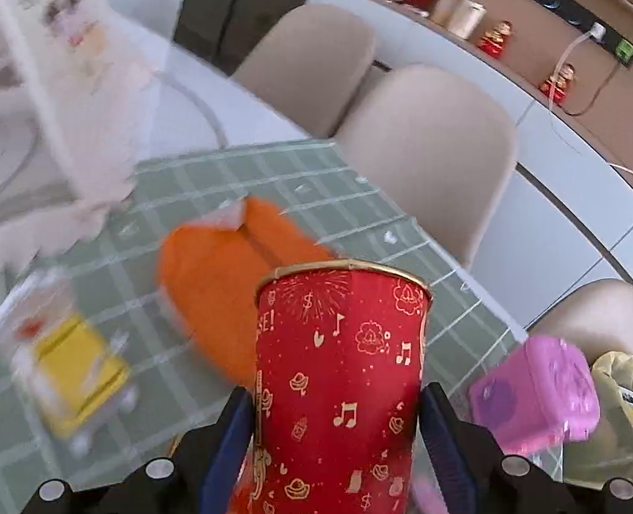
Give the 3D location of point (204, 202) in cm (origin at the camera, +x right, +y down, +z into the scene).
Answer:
(-10.9, -5.5, 35.9)

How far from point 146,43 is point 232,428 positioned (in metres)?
0.78

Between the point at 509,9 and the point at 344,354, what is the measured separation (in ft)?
4.58

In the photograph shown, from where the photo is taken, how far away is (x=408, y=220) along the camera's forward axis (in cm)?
46.9

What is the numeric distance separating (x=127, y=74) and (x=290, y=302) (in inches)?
20.43

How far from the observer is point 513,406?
0.808 ft

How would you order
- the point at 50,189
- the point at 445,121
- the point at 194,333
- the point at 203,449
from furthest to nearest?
the point at 445,121, the point at 50,189, the point at 194,333, the point at 203,449

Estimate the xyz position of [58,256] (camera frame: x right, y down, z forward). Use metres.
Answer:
(-0.208, -0.007, 0.258)

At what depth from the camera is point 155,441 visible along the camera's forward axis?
19.9cm

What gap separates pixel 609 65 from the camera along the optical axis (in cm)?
82.7

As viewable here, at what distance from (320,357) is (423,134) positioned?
0.86 m

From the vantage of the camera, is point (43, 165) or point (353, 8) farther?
point (353, 8)

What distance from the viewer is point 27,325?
165mm

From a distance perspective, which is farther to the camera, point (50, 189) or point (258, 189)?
point (258, 189)

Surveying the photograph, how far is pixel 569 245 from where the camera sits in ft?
2.92

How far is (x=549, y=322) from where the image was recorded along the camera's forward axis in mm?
417

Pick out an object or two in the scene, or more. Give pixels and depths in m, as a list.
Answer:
- red paper cup (341,410): 0.095 m

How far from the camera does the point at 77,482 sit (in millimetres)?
161
